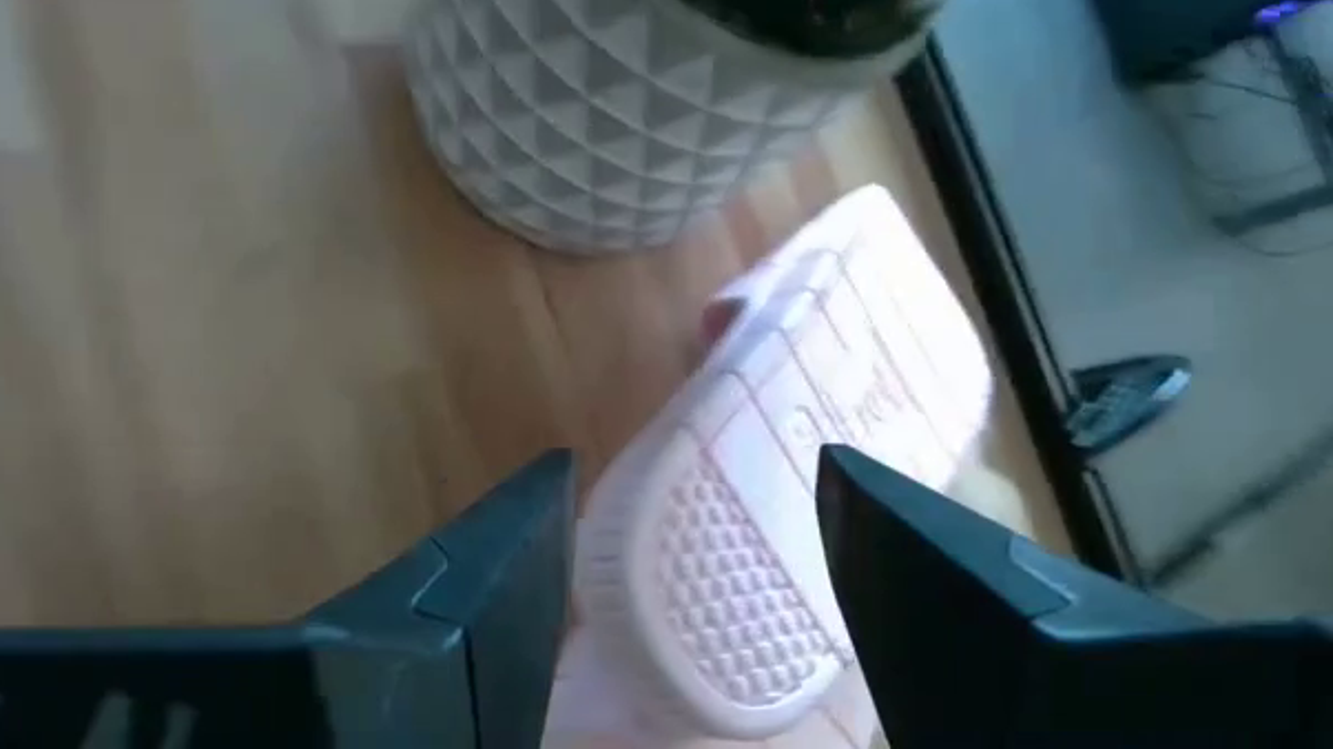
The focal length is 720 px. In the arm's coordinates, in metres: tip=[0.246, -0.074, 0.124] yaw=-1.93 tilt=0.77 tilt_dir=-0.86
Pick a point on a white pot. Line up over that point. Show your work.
White pot: at (607, 109)
Going straight down, the gripper lands at: (485, 524)
Offset right in the image ≈ 0.003 m
Offset up in the image ≈ 0.097 m
Image right, in the arm's axes = (cos(yaw), sin(yaw)) = (cos(-1.93), sin(-1.93)) = (-0.352, -0.936)
Image up, in the arm's axes = (-sin(yaw), cos(yaw)) = (0.936, -0.352)
Move = offset right · image right + offset up · image up = 0.003 · (-0.352, -0.936) + 0.097 · (0.936, -0.352) = (0.090, -0.037) m
Target = tip + move = (0.246, -0.074) + (0.090, -0.037) = (0.336, -0.111) m
Distance to move = √(0.090² + (-0.037)²) = 0.097 m
Already lined up (within 0.02 m)? 0.097 ≥ 0.02, so no
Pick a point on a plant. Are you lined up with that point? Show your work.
Plant: at (813, 3)
Going straight down, the gripper lands at: (485, 524)
Offset right in the image ≈ 0.032 m
Offset up in the image ≈ 0.104 m
Image right, in the arm's axes = (cos(yaw), sin(yaw)) = (cos(-1.93), sin(-1.93)) = (-0.352, -0.936)
Image up, in the arm's axes = (-sin(yaw), cos(yaw)) = (0.936, -0.352)
Move = offset right · image right + offset up · image up = 0.032 · (-0.352, -0.936) + 0.104 · (0.936, -0.352) = (0.086, -0.067) m
Target = tip + move = (0.246, -0.074) + (0.086, -0.067) = (0.332, -0.141) m
Distance to move = √(0.086² + (-0.067)²) = 0.109 m
Lined up (within 0.02 m)? 0.109 ≥ 0.02, so no
